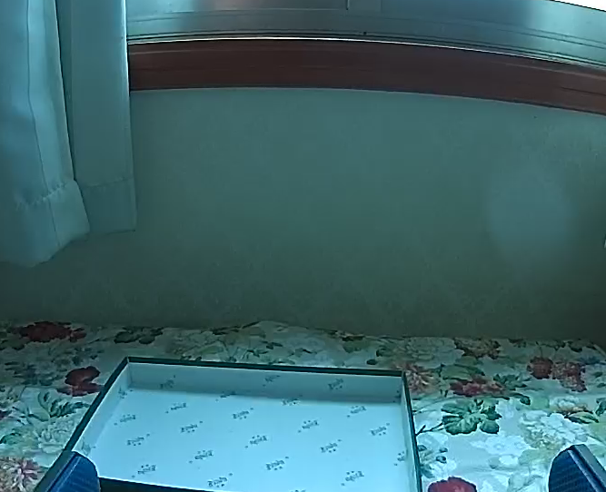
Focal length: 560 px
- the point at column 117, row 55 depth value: 68.6 centimeters
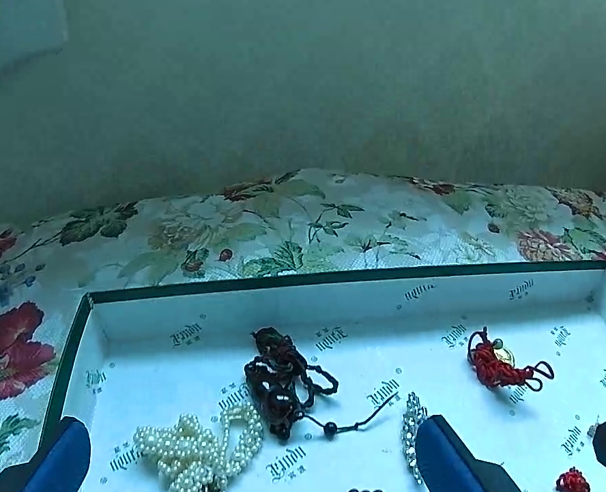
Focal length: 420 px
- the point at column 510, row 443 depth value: 17.3 centimeters
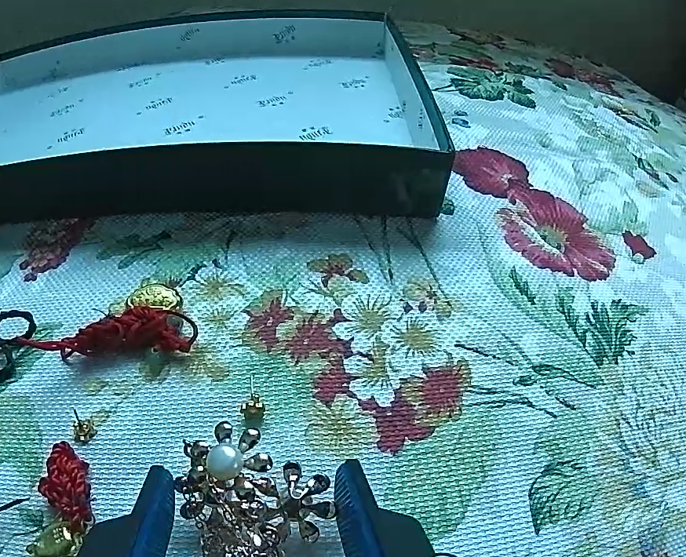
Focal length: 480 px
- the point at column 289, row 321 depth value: 16.9 centimeters
